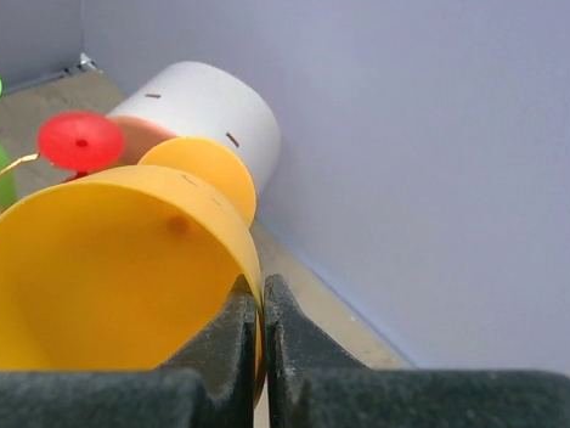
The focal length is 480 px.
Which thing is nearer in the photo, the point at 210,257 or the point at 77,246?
the point at 77,246

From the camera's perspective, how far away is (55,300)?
0.160 m

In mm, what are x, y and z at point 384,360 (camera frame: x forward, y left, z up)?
(763, -159, -235)

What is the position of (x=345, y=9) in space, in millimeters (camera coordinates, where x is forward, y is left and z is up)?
(602, -75, 253)

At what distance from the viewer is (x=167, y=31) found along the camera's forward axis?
79.8 cm

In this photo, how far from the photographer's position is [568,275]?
22.63 inches

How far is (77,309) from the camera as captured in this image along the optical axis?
0.547 feet

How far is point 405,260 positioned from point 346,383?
0.701 meters

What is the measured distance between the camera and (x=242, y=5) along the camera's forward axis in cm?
68.7

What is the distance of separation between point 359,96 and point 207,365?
60.1 cm

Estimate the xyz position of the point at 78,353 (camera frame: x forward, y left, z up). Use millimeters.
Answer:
(161, 72, -49)

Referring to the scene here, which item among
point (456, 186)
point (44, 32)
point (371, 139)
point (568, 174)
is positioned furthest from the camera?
point (44, 32)

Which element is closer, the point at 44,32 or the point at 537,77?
the point at 537,77

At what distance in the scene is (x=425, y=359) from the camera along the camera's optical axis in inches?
30.34

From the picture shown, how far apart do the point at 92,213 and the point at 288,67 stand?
56.9 centimetres

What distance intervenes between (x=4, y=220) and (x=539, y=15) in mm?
525

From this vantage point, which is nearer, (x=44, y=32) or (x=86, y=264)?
(x=86, y=264)

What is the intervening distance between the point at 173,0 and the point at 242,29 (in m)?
0.146

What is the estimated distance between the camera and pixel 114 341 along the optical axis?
6.79 inches

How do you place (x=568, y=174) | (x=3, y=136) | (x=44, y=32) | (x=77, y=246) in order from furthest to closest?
1. (x=44, y=32)
2. (x=3, y=136)
3. (x=568, y=174)
4. (x=77, y=246)

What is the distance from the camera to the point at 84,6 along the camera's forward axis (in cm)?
90.2

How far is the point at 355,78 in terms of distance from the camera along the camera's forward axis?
2.078 ft

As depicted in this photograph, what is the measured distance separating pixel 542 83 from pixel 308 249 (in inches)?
17.17
